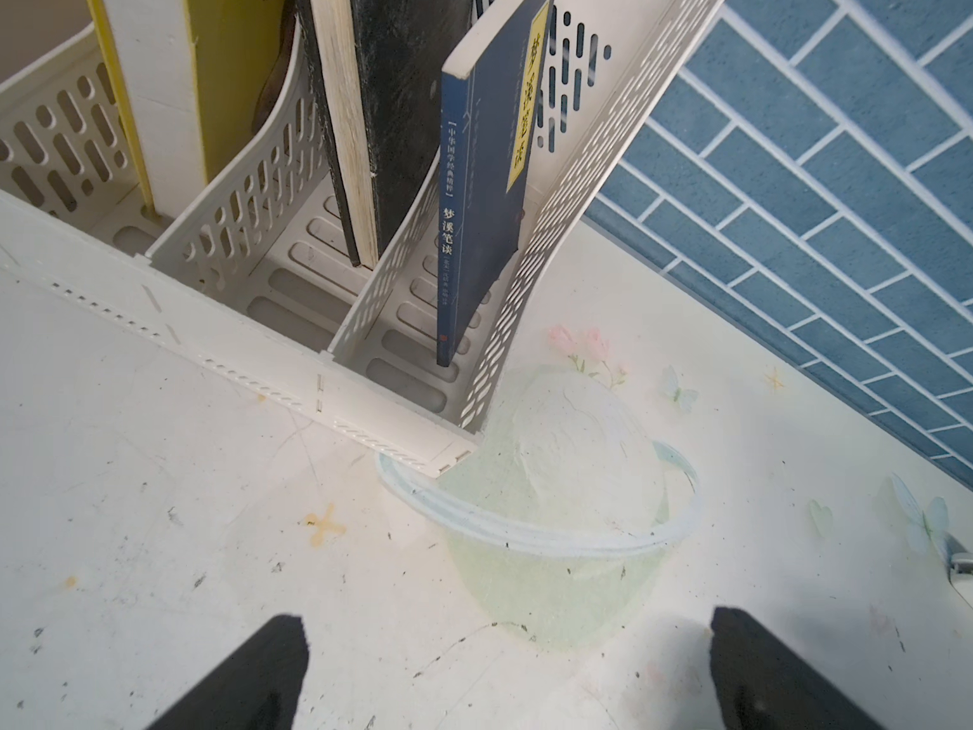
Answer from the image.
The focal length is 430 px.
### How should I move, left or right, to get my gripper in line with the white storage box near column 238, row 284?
Left, I think.

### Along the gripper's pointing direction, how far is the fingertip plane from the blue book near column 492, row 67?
It's 0.144 metres.

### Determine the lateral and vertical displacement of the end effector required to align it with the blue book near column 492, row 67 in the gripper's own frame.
It's 0.006 metres to the left and 0.114 metres up.

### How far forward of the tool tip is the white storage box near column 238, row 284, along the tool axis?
Roughly 0.201 metres ahead of the tips.

